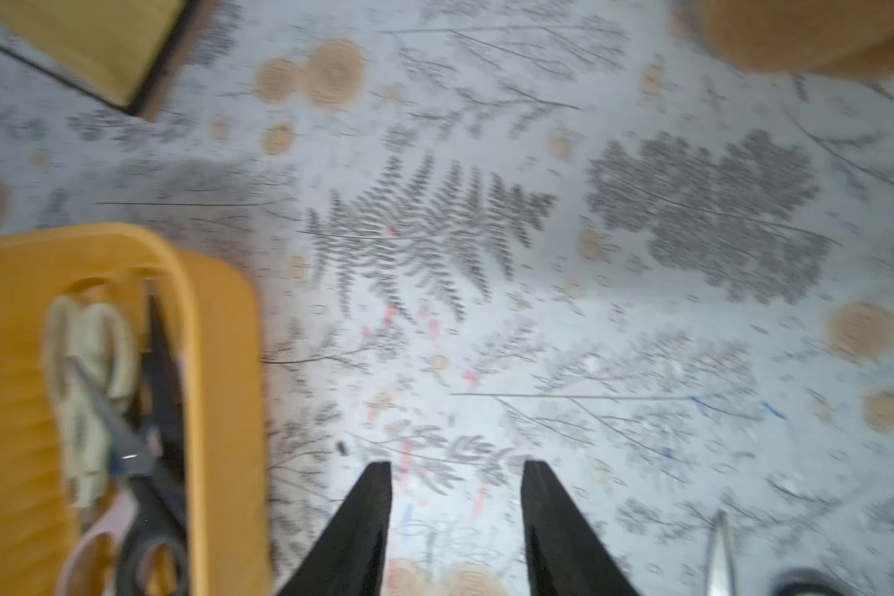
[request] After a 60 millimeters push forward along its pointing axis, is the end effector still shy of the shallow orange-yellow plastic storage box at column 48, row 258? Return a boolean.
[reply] True
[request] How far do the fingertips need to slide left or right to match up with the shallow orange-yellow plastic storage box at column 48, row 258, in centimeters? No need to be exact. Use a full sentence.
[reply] The side-to-side move that centers the gripper on the shallow orange-yellow plastic storage box at column 48, row 258 is 23 centimeters to the left.
